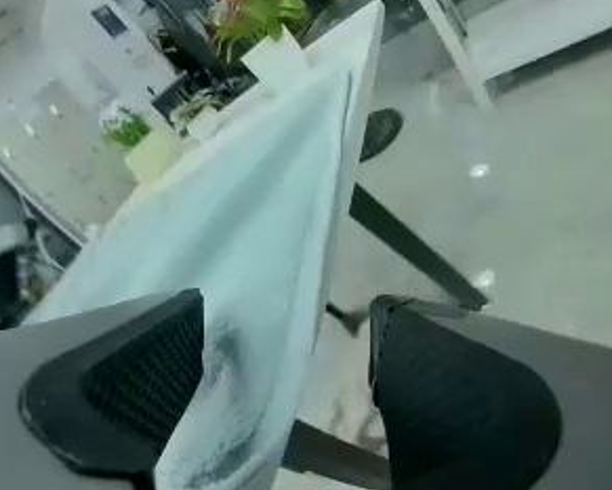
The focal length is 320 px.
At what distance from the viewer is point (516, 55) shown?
0.939m

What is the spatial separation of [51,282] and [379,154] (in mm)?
3181

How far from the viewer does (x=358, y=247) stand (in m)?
1.337

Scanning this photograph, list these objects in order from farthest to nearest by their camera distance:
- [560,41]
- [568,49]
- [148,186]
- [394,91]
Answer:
1. [394,91]
2. [568,49]
3. [560,41]
4. [148,186]

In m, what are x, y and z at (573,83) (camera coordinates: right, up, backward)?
(1.043, 0.531, -0.913)

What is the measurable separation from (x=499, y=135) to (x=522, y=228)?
432 mm

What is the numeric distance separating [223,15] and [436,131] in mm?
1269

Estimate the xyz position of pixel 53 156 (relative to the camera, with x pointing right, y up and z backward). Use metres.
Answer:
(-2.185, 0.626, -2.220)

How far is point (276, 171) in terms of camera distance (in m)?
0.241

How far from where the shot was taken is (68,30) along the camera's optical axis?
8.153ft

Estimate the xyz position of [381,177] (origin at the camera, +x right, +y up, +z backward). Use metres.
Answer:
(0.349, 0.295, -1.420)

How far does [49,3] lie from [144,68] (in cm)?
143.7

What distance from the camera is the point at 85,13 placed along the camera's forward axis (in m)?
2.584

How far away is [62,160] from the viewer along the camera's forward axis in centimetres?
227.4

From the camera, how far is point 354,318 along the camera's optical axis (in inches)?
45.66

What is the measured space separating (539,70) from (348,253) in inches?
44.97

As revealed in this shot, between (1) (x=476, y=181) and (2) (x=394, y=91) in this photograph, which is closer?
(1) (x=476, y=181)

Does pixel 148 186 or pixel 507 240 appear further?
pixel 507 240

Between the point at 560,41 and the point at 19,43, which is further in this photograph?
the point at 19,43

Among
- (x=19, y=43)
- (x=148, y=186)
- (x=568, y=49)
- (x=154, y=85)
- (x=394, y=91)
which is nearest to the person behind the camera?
(x=148, y=186)

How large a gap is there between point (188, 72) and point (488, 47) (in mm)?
3401

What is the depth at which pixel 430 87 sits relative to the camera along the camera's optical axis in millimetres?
1544

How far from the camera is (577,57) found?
0.932 metres
